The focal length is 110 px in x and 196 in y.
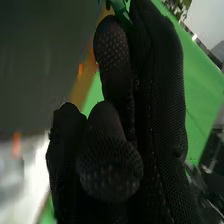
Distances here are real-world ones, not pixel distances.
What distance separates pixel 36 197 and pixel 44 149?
12.8cm

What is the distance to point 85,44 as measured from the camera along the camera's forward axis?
11.83 inches

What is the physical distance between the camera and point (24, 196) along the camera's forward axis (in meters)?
0.287

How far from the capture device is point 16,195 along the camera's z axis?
0.255m

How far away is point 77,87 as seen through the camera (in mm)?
351

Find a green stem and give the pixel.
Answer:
(119,6)

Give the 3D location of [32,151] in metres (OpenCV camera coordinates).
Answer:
(-0.184, 0.052, 0.255)

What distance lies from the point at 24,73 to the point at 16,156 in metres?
0.105

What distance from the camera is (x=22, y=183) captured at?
0.854 feet

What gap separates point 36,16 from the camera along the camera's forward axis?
15.5 cm

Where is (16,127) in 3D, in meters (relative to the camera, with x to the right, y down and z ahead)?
(-0.163, 0.016, 0.189)

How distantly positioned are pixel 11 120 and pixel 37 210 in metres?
0.325

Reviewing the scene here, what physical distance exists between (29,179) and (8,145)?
0.404ft

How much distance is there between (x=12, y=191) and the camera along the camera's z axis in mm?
237

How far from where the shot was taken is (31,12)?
0.148 m
